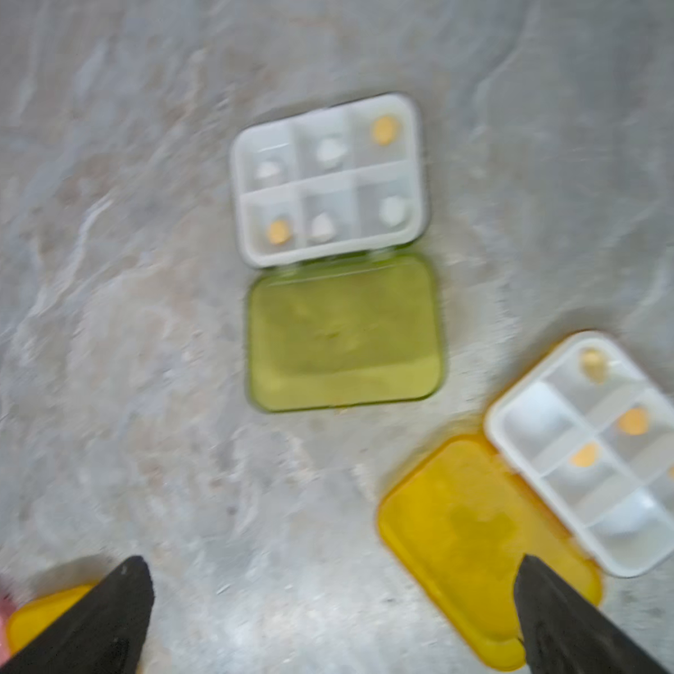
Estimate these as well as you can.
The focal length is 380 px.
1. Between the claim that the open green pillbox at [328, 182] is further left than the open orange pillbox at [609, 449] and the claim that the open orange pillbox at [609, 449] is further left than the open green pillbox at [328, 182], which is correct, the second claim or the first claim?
the first claim
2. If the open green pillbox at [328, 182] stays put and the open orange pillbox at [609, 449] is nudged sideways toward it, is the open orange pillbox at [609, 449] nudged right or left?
left
